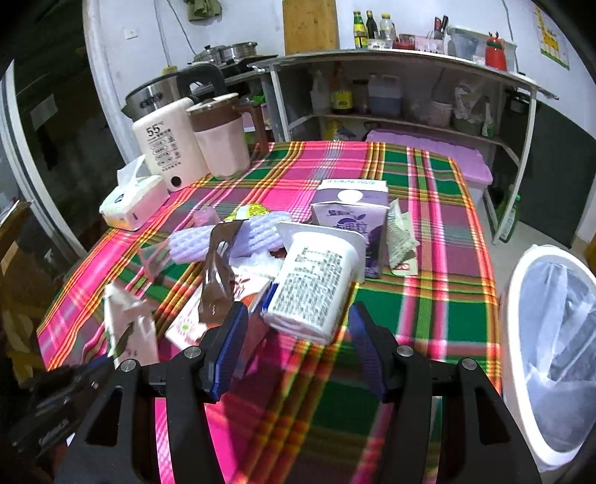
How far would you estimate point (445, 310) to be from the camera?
14.3 centimetres

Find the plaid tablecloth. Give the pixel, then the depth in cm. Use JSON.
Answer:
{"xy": [428, 305], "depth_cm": 15.0}

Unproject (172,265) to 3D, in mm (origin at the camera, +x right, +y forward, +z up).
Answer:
(-139, 232, -17)

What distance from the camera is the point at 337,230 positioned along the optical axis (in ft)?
0.460

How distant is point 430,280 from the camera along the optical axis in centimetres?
16.5

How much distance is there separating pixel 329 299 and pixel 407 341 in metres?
0.068

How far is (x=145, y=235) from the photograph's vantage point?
288 millimetres

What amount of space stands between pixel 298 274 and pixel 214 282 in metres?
0.057

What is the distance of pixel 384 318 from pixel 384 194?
8.7cm

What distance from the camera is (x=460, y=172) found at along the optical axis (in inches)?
10.82

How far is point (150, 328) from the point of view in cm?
13.9

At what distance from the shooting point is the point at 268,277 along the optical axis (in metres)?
0.161

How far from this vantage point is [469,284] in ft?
0.496

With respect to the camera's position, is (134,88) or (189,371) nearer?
(189,371)

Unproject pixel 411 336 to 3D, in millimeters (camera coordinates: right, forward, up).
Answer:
(80, 138, -60)

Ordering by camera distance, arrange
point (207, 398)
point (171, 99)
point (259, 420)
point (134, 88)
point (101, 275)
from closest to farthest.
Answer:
1. point (207, 398)
2. point (259, 420)
3. point (101, 275)
4. point (171, 99)
5. point (134, 88)

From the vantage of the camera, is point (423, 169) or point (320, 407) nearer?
point (320, 407)

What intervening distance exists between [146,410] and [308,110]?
126.3cm

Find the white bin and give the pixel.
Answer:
(551, 335)

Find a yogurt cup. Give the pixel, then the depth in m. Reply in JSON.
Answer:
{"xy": [313, 283], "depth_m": 0.130}
